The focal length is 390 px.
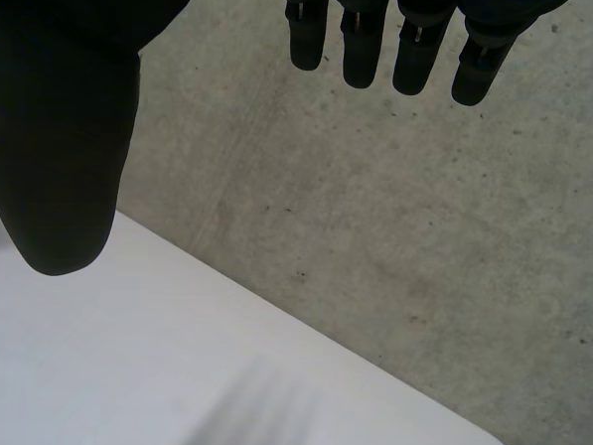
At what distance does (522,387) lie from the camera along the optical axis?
0.637 metres

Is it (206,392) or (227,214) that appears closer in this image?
(206,392)

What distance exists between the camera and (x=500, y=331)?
63.7 cm

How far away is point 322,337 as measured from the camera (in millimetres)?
690

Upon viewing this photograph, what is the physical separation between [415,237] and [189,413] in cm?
44.0

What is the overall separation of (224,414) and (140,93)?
1.997 feet

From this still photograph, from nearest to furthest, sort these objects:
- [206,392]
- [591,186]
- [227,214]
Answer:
1. [206,392]
2. [591,186]
3. [227,214]

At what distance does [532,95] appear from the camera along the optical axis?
59.2cm

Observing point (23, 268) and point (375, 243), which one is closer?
point (23, 268)

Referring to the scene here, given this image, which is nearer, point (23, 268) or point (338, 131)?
point (23, 268)

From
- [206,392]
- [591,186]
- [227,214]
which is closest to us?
[206,392]

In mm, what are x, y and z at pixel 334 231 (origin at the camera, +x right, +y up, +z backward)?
(65, -16, -683)

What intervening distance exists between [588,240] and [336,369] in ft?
1.406

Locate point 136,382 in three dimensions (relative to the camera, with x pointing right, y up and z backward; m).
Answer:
(-0.157, -0.158, -0.378)

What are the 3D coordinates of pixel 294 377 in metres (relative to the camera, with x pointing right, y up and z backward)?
(-0.003, -0.208, -0.522)

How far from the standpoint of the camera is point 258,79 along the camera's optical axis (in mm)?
688

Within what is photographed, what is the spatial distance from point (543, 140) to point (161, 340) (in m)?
0.611

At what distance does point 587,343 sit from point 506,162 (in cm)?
30.7

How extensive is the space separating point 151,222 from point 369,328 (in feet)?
1.507

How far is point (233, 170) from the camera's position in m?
0.715

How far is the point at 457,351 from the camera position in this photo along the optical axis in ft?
2.149

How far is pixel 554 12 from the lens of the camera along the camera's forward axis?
1.884 feet

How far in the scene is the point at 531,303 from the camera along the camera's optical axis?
622 millimetres
